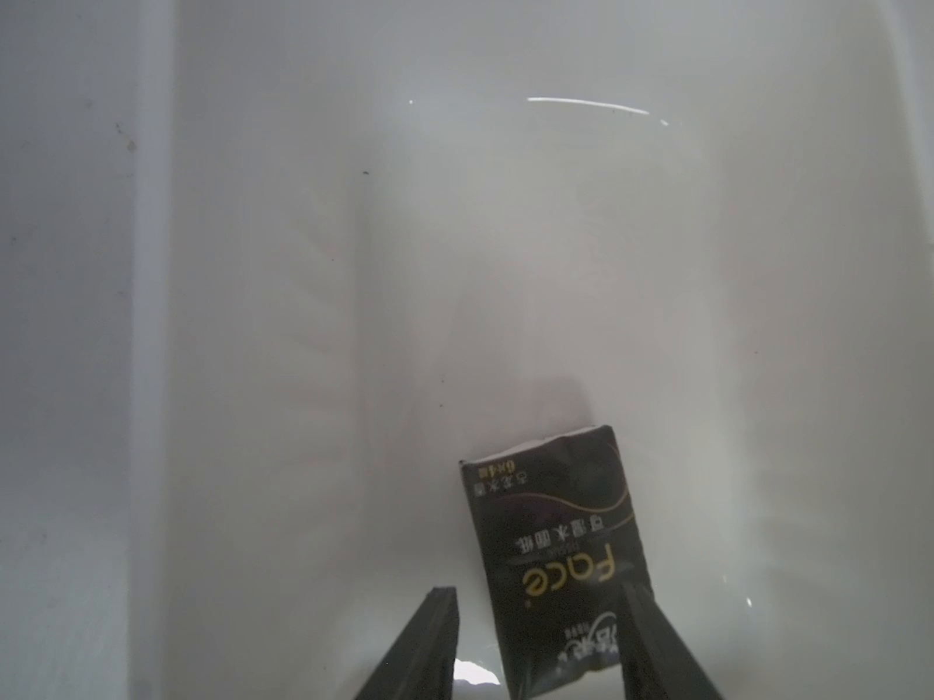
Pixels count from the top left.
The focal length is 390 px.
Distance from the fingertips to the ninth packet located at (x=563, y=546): 3.4 cm.
